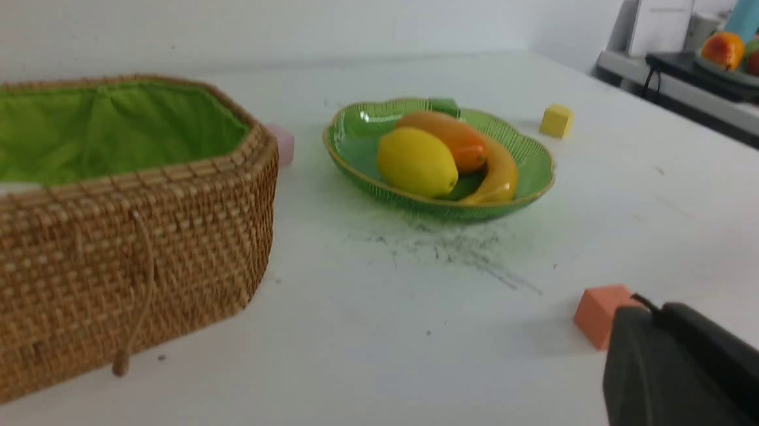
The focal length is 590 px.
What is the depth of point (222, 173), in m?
0.349
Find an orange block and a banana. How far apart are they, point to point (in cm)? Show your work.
Orange block: pixel (602, 299), depth ~ 45.4 cm
Banana: pixel (498, 188), depth ~ 57.1 cm
Difference across the image ~ 10.9 cm
Depth difference = 57.1 - 45.4 = 11.7 cm
Distance = sqrt(difference across the image**2 + depth difference**2) = sqrt(10.9**2 + 11.7**2) = 16.0 cm
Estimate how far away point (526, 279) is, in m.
0.521
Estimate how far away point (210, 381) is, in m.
0.356
